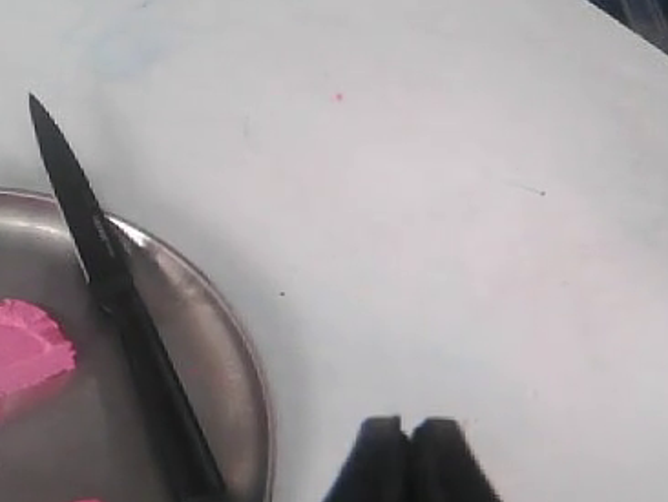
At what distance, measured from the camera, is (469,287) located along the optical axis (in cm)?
53.4

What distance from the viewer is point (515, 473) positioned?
0.475 m

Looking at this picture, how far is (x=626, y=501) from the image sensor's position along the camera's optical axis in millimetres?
484

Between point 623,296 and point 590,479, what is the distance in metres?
0.131

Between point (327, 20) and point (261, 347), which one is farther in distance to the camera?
point (327, 20)

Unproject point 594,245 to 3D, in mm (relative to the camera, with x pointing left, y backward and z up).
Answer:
(-171, -580, 4)

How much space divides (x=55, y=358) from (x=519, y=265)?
0.277 metres

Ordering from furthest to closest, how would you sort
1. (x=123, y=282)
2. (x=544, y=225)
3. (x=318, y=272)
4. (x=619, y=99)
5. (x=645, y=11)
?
(x=645, y=11), (x=619, y=99), (x=544, y=225), (x=318, y=272), (x=123, y=282)

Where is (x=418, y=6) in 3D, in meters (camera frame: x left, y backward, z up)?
(-0.063, -0.665, 0.182)

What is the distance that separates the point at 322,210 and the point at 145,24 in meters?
0.168

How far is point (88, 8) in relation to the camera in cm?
57.1

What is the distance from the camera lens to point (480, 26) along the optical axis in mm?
673

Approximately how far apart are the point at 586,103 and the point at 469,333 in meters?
0.239

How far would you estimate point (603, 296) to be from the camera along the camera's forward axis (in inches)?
21.98

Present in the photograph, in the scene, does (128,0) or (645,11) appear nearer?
(128,0)

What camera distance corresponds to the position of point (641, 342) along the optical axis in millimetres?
547

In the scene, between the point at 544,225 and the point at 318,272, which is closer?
the point at 318,272

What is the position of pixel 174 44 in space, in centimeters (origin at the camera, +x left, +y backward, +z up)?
(10.0, -57.4, 13.0)

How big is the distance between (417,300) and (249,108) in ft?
0.528

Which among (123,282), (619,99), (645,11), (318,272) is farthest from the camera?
(645,11)

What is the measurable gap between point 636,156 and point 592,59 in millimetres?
96

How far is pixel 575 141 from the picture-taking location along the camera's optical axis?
632 mm

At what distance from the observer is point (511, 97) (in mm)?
638
